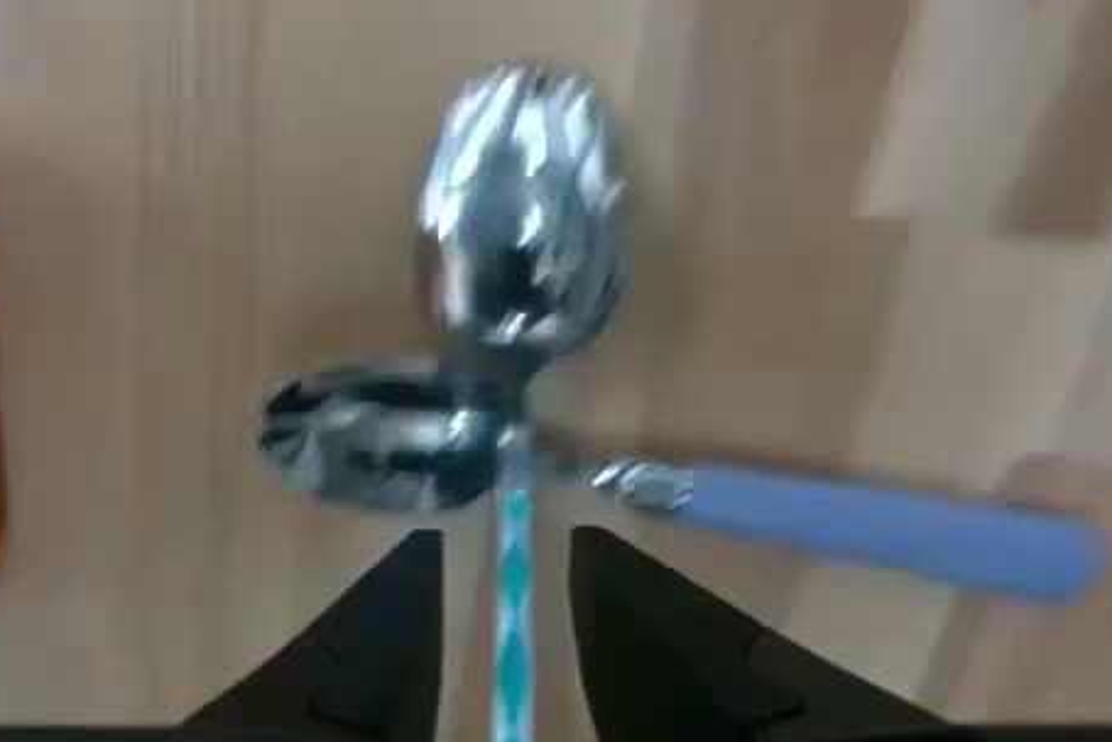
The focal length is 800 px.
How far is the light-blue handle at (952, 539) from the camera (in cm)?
16.1
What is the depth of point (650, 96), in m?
0.135
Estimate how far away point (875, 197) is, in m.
0.137
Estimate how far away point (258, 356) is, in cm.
15.7
